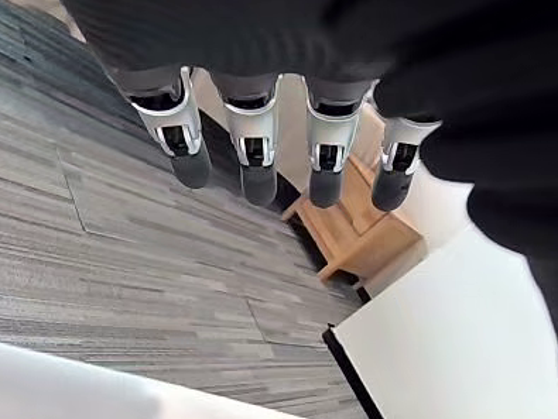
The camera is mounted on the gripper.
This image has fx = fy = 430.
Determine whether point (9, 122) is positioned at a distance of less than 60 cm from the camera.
No.
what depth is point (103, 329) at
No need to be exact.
91 cm.
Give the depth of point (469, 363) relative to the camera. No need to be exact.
125 cm.
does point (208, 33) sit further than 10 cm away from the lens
No.
